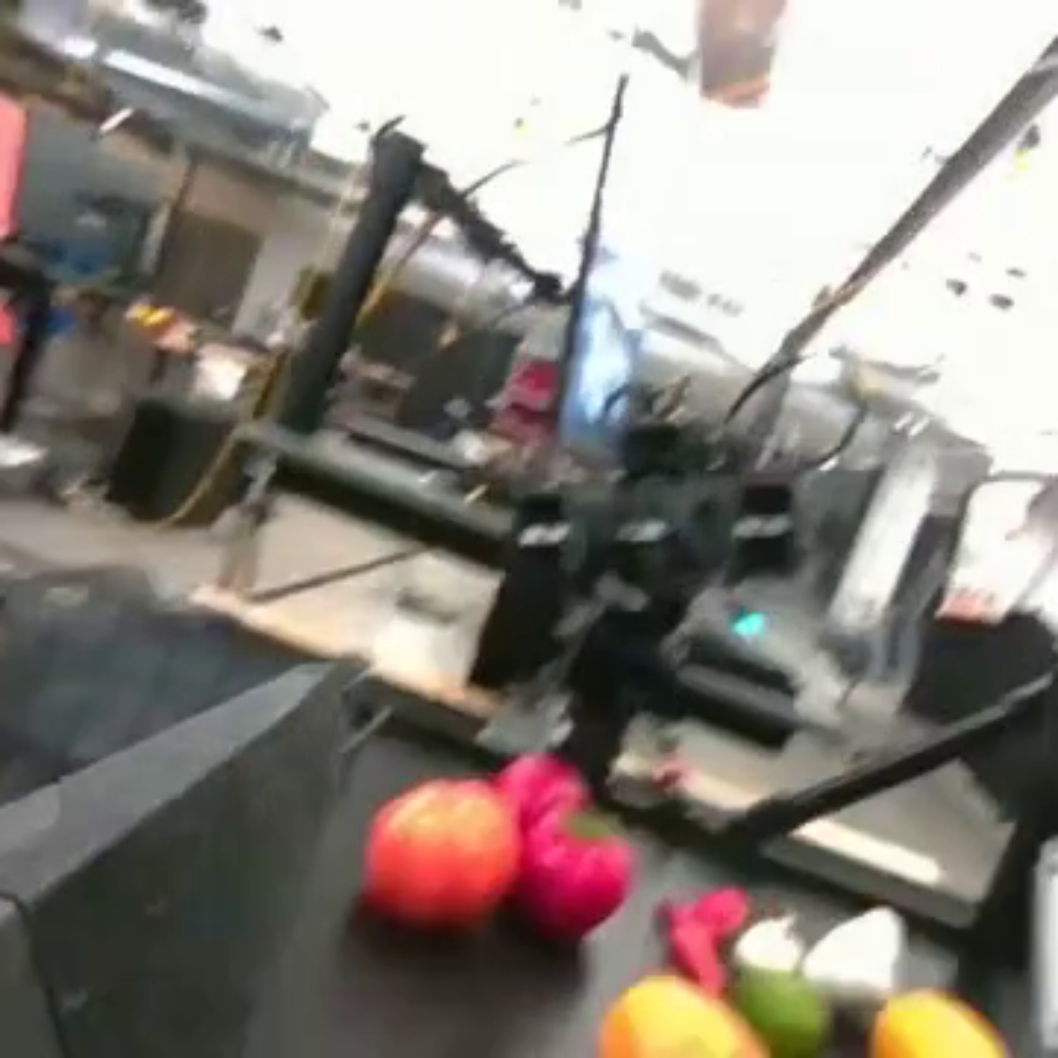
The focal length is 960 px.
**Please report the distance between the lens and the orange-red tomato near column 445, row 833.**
About 49.5 cm

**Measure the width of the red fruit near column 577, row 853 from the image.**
About 6.9 cm

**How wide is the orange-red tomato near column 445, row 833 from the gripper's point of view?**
About 8.0 cm

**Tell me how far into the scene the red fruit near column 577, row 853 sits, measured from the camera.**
About 53.8 cm

